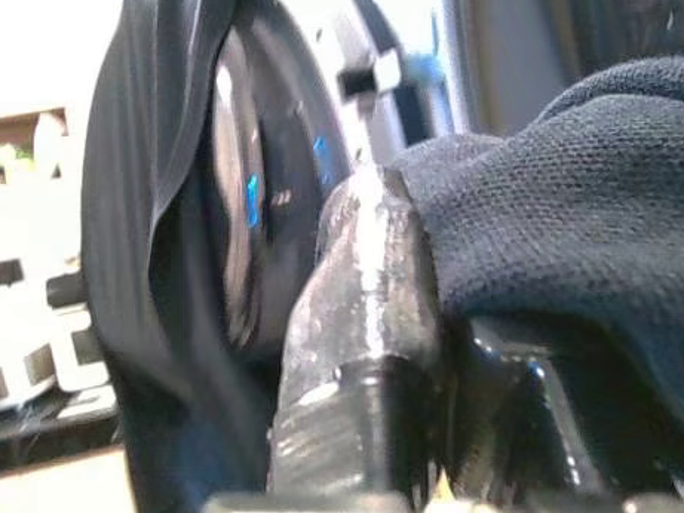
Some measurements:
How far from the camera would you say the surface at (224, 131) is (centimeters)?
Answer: 37.0 centimeters.
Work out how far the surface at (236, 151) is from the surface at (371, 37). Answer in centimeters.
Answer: 10.8 centimeters.
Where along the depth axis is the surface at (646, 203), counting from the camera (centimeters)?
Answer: 6.0 centimeters.
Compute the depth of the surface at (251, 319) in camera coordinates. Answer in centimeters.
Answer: 36.4 centimeters.
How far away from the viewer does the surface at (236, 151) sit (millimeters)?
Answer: 364 millimeters.
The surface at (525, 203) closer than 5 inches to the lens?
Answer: Yes.
